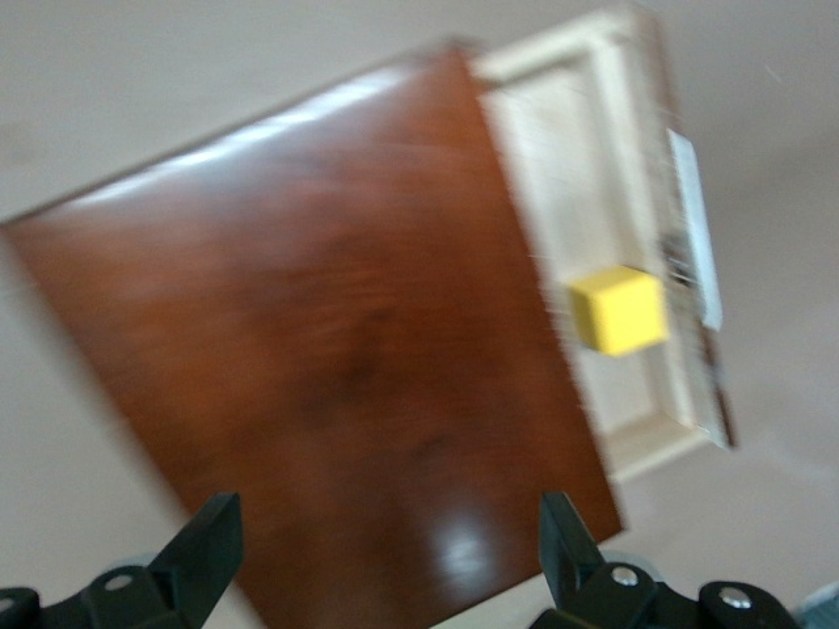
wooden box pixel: x=316, y=355
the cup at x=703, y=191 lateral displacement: can't see any cup
